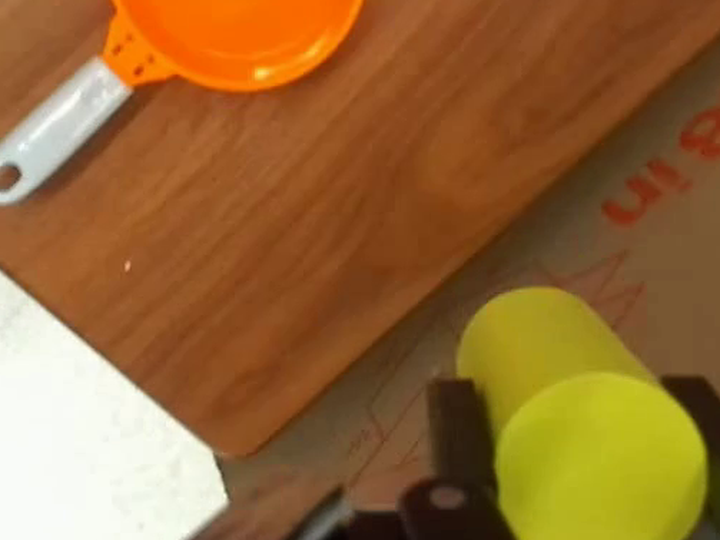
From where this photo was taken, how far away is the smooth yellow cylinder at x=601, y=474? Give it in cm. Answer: Around 14.3 centimeters
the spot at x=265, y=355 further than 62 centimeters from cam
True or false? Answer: False
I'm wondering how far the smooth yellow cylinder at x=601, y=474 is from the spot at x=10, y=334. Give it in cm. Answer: Around 106.8 centimeters
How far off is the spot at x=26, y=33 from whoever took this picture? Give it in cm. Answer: Around 38.6 centimeters
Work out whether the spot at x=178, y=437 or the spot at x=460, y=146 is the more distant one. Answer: The spot at x=178, y=437
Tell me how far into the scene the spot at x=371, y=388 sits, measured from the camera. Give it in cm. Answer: Around 42.4 centimeters
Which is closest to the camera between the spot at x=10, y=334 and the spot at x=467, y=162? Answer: The spot at x=467, y=162
